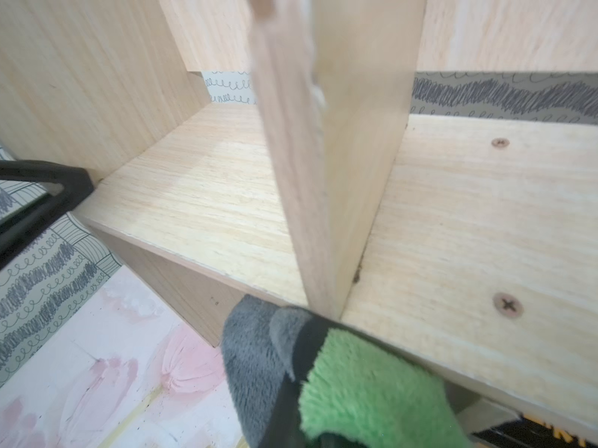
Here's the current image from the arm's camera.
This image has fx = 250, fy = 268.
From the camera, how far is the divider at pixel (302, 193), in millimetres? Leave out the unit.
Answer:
59
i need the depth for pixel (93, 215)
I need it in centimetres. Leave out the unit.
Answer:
16.1
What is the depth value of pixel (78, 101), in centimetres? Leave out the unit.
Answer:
16.4
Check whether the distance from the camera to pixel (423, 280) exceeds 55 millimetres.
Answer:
Yes
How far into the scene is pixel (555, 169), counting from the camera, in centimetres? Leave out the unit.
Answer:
11.9
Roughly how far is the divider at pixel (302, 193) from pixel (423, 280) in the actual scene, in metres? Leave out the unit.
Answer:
0.065
